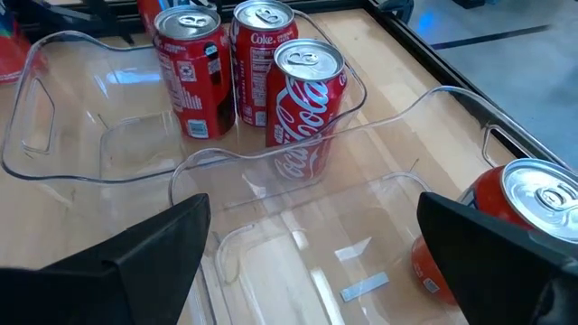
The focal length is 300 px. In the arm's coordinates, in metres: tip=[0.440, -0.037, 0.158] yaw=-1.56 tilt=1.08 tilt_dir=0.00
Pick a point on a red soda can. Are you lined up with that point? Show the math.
Red soda can: pixel (305, 77)
Going straight down, the gripper lands at: (296, 323)
Gap right in the picture ~ 0.000 m
Gap up in the picture ~ 0.130 m
Picture right, in the arm's axes = (cos(yaw), sin(yaw)) = (cos(-1.56), sin(-1.56)) = (0.011, -1.000)
Picture up, in the arm's axes = (-sin(yaw), cos(yaw)) = (1.000, 0.011)
Move = gap right * picture right + gap up * picture up = 0.000 * (0.011, -1.000) + 0.130 * (1.000, 0.011) = (0.130, 0.001) m
Goal = tip + move = (0.440, -0.037) + (0.130, 0.001) = (0.570, -0.036) m
Distance to move = sqrt(0.130**2 + 0.001**2) = 0.130 m
Lined up (within 0.02 m)? 0.130 >= 0.02, so no
